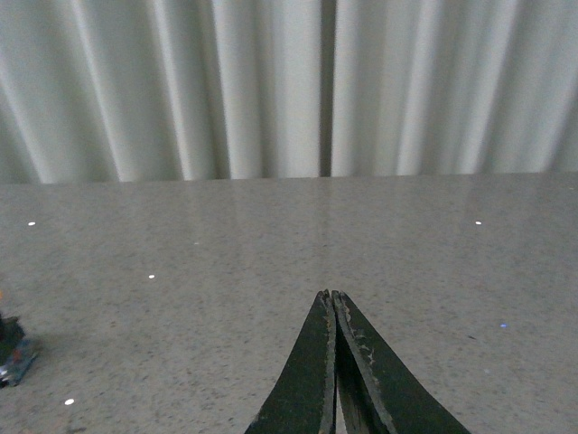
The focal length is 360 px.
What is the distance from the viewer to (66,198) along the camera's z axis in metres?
0.564

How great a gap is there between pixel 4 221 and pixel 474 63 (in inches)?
29.39

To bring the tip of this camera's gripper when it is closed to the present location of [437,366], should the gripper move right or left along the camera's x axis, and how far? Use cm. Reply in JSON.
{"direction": "right", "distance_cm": 11.3}

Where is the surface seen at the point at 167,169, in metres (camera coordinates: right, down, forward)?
(-0.227, -0.096, 0.668)

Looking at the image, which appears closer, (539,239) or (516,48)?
(539,239)

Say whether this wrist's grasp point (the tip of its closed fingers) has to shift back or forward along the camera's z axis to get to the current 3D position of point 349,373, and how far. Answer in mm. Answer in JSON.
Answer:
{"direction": "back", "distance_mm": 24}

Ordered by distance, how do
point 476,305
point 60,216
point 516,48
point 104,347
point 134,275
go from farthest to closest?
1. point 516,48
2. point 60,216
3. point 134,275
4. point 476,305
5. point 104,347

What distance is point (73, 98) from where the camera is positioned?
592mm

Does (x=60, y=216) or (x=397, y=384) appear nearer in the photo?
(x=397, y=384)

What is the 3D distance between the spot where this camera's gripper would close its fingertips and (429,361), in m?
0.242

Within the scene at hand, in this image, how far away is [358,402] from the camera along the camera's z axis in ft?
0.236

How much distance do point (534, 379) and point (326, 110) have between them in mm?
456

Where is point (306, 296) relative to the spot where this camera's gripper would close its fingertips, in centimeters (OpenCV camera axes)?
(1.0, 5.3, 26.5)

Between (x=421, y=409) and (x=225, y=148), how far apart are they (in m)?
0.616

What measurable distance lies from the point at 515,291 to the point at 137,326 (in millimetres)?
376

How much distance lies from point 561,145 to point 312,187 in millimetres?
452

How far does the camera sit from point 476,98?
58.9cm

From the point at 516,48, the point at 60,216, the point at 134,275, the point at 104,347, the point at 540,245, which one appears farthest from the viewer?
the point at 516,48

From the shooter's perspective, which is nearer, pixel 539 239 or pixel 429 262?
pixel 429 262

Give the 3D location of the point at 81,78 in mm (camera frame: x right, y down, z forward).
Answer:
(-337, -232, 579)

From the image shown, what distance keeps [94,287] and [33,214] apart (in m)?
0.233

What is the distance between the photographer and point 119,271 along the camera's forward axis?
403 mm

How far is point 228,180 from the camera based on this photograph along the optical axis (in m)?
0.617

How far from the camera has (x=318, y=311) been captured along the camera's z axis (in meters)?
0.087

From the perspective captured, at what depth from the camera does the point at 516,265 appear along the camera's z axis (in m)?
0.405

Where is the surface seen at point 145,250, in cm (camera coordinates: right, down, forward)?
(-17.5, 3.6, 43.8)

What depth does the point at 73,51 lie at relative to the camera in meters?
0.557
